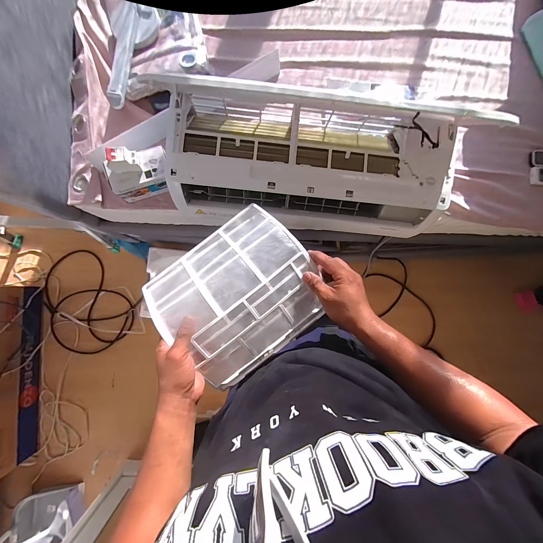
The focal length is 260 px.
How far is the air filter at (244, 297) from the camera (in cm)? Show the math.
Endpoints: (166, 344), (301, 243)
Actual span: about 31.4 cm
Apparent span = sqrt((301 - 166)^2 + (344 - 243)^2) = 169 px
Depth = focal length * actual span / apparent span = 260 * 31.4 / 169 = 48.3 cm
